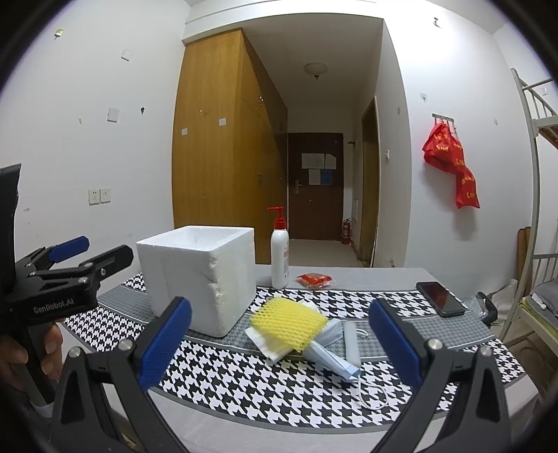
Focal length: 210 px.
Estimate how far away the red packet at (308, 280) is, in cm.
55.8
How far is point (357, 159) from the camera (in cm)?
309.6
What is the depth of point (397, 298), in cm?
43.8
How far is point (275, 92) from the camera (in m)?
2.624
